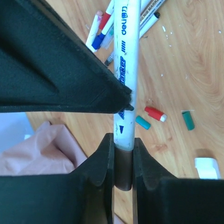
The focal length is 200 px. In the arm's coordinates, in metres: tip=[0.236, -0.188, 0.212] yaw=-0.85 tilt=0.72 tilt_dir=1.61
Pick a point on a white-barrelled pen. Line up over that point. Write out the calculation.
White-barrelled pen: pixel (128, 61)
Going straight down, the gripper lands at: (201, 79)
Offset right in the image ≈ 0.016 m, after correcting for the viewing angle (in raw pixels, the point is left of the landing spot)
Offset up in the image ≈ 0.062 m
Image right, in the arm's axes = (cos(yaw), sin(yaw)) = (cos(-0.85), sin(-0.85)) = (0.660, -0.751)
Image up, in the arm's axes = (-sin(yaw), cos(yaw)) = (0.751, 0.660)
Move = offset right × image right + offset up × image up = 0.016 × (0.660, -0.751) + 0.062 × (0.751, 0.660) = (0.057, 0.029) m
Target = tip + move = (0.236, -0.188) + (0.057, 0.029) = (0.293, -0.159) m
Distance to move = √(0.057² + 0.029²) = 0.064 m
Lined up already (within 0.02 m)? 0.064 ≥ 0.02, so no
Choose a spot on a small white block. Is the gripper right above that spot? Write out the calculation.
Small white block: pixel (207, 167)
Going straight down, the gripper lands at: (201, 79)
Offset right in the image ≈ 0.039 m
Offset up in the image ≈ -0.131 m
Image right, in the arm's axes = (cos(yaw), sin(yaw)) = (cos(-0.85), sin(-0.85)) = (0.660, -0.751)
Image up, in the arm's axes = (-sin(yaw), cos(yaw)) = (0.751, 0.660)
Move = offset right × image right + offset up × image up = 0.039 × (0.660, -0.751) + (-0.131) × (0.751, 0.660) = (-0.073, -0.116) m
Target = tip + move = (0.236, -0.188) + (-0.073, -0.116) = (0.163, -0.304) m
Distance to move = √((-0.073)² + (-0.116)²) = 0.137 m
Lined up (within 0.02 m)? 0.137 ≥ 0.02, so no
